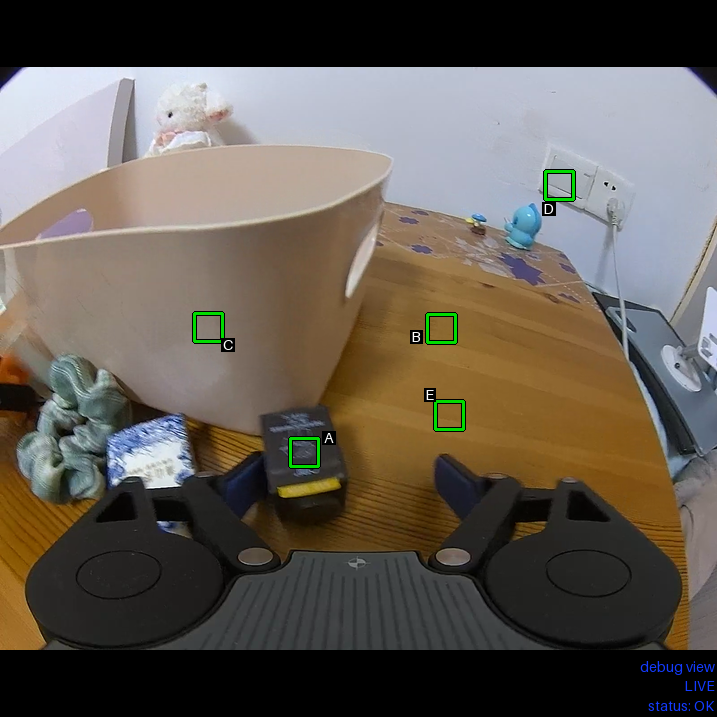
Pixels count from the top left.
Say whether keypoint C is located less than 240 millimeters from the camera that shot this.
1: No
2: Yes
2
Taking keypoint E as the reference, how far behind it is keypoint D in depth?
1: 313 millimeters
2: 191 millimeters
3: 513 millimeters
2
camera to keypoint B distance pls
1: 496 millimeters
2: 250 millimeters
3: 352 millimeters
2
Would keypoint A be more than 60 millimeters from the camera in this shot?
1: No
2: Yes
2
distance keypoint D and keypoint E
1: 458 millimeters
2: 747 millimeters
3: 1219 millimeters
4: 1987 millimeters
1
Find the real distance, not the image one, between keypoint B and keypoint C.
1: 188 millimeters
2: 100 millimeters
1
